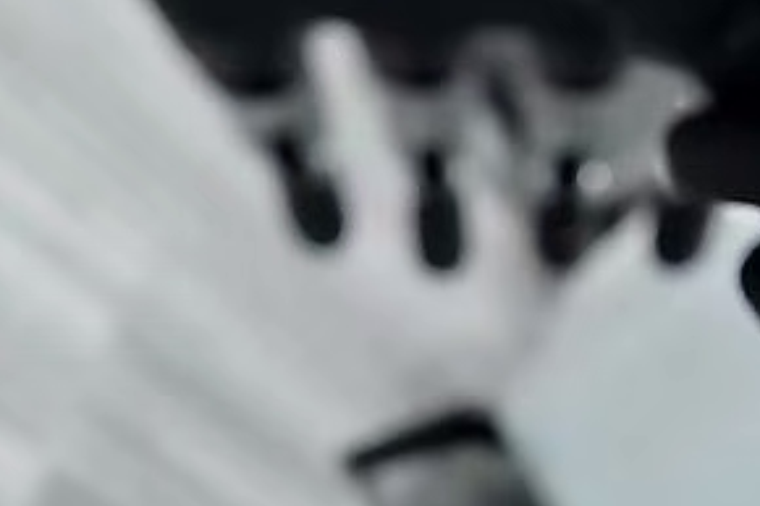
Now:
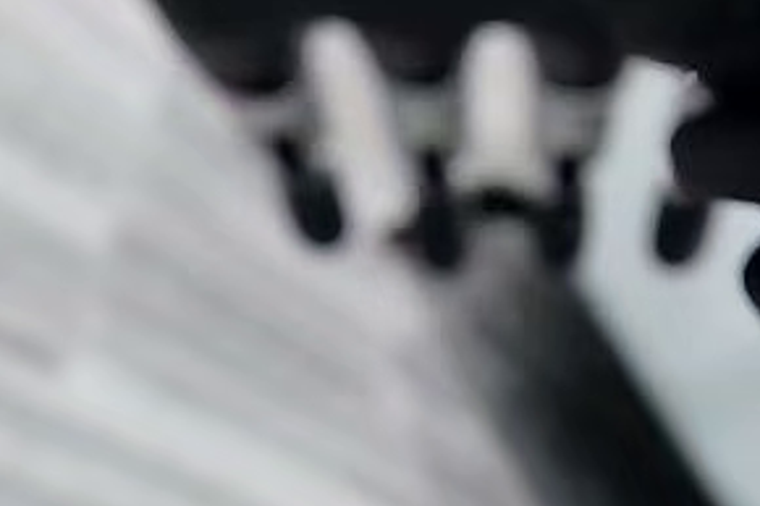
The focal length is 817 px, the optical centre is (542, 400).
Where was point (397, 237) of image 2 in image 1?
[357, 466]
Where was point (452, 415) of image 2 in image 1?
out of view
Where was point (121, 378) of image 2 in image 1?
out of view
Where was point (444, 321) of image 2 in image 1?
out of view
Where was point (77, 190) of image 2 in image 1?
[1, 438]
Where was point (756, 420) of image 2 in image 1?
out of view
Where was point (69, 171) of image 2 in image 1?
out of view
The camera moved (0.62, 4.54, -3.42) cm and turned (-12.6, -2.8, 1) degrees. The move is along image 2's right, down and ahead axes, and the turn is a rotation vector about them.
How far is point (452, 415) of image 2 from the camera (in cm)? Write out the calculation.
Match in image 1: out of view, so can't triangulate
Estimated depth: about 59.7 cm
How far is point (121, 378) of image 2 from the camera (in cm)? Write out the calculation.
Match in image 1: out of view, so can't triangulate
Estimated depth: about 39.4 cm
